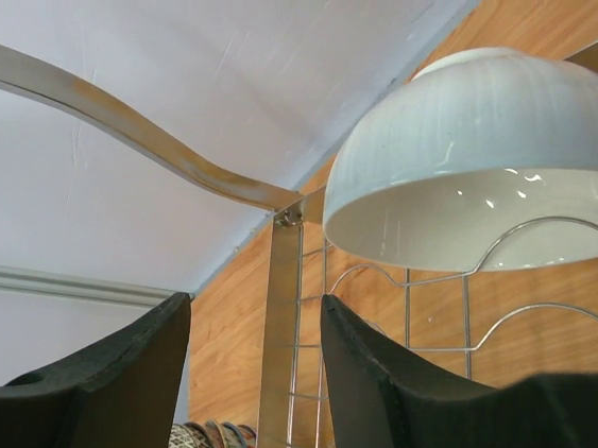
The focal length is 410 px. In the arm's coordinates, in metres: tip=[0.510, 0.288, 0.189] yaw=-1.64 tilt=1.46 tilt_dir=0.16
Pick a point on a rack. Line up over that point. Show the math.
Rack: at (45, 84)
Where the gripper would land: (537, 352)
Offset right in the image ≈ -0.062 m
Offset up in the image ≈ 0.124 m
Image right, in the arm's axes = (cos(yaw), sin(yaw)) = (cos(-1.64), sin(-1.64)) = (-0.069, -0.998)
Image up, in the arm's axes = (-sin(yaw), cos(yaw)) = (0.998, -0.069)
Move = offset right * image right + offset up * image up = -0.062 * (-0.069, -0.998) + 0.124 * (0.998, -0.069) = (0.128, 0.053) m
Target = tip + move = (0.510, 0.288) + (0.128, 0.053) = (0.638, 0.341) m
Length of the move = sqrt(0.128^2 + 0.053^2) = 0.139 m
Lined up already (within 0.02 m)? 0.139 >= 0.02, so no
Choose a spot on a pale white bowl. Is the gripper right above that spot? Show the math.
Pale white bowl: at (495, 142)
Where the gripper would land: (537, 352)
Offset right in the image ≈ 0.081 m, ignoring height (the point only appears left of the landing spot because of the viewpoint)
Offset up in the image ≈ 0.027 m
Image right, in the arm's axes = (cos(yaw), sin(yaw)) = (cos(-1.64), sin(-1.64)) = (-0.069, -0.998)
Image up, in the arm's axes = (-sin(yaw), cos(yaw)) = (0.998, -0.069)
Move = offset right * image right + offset up * image up = 0.081 * (-0.069, -0.998) + 0.027 * (0.998, -0.069) = (0.021, -0.083) m
Target = tip + move = (0.510, 0.288) + (0.021, -0.083) = (0.531, 0.205) m
Length of the move = sqrt(0.021^2 + (-0.083)^2) = 0.086 m
Lined up (within 0.02 m)? 0.086 >= 0.02, so no
